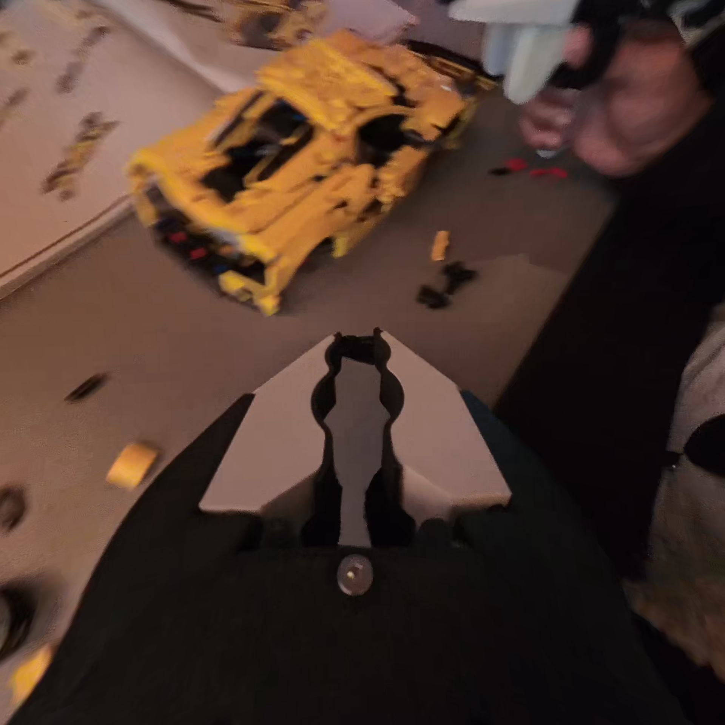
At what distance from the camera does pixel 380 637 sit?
4.3 centimetres

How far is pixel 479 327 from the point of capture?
0.737 ft

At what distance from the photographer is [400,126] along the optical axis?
0.729 ft

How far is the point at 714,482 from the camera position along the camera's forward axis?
0.524ft

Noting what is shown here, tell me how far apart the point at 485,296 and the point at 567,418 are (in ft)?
0.335

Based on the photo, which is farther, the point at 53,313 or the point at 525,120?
the point at 525,120

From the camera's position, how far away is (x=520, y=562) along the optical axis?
0.055 m

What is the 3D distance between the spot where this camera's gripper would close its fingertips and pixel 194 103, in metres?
0.239

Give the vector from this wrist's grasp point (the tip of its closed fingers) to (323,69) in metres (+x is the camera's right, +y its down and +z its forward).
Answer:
(-0.024, -0.169, 0.037)

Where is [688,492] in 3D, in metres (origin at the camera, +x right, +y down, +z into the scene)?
(0.183, 0.073, 0.171)

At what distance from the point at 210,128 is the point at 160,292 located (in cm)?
10.5

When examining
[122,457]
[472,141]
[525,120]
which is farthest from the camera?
[472,141]

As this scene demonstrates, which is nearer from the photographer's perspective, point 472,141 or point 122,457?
point 122,457

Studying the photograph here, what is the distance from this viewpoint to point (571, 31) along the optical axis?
179mm

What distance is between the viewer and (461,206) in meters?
0.262

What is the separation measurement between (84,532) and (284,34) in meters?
0.425

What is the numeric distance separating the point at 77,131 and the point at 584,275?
0.393 m

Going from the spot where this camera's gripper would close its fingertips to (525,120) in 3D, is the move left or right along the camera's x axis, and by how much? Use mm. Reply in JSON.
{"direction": "right", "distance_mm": 137}

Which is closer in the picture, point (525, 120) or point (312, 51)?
point (312, 51)

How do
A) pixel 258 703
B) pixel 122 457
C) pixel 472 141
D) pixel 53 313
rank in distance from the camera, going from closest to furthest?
pixel 258 703 → pixel 122 457 → pixel 53 313 → pixel 472 141

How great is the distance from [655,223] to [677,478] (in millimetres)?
215

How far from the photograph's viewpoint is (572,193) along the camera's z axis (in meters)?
0.287

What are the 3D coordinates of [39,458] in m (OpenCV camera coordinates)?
(-0.169, 0.050, 0.159)

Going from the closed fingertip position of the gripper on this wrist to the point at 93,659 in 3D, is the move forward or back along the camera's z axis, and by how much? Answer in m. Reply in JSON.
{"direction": "back", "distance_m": 0.109}

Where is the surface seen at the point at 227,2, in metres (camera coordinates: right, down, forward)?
(-0.127, -0.337, 0.285)

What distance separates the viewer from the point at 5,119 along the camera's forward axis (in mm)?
214

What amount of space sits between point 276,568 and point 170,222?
201 mm
